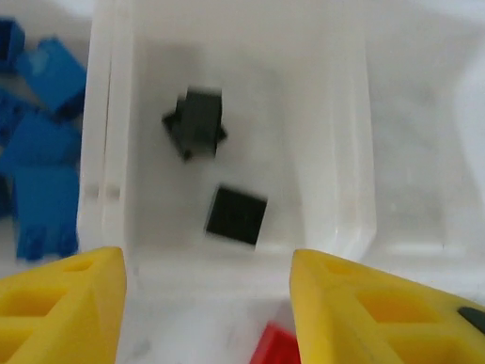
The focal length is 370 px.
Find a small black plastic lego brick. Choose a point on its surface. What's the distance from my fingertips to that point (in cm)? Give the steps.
Where the fingertips would meet: at (208, 267), depth ≈ 9.5 cm
Small black plastic lego brick: at (236, 215), depth ≈ 22.6 cm
Forward = object depth − fingertip depth = 22.6 − 9.5 = 13.1 cm
Right of the fingertips ≈ 1.8 cm
Down from the fingertips ≈ 0.9 cm
Straight-line distance = √(forward² + right² + down²) = √(13.1² + 1.8² + 0.9²) = 13.3 cm
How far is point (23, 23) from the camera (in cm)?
23.9
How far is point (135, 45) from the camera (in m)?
0.184
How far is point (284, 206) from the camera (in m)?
0.253
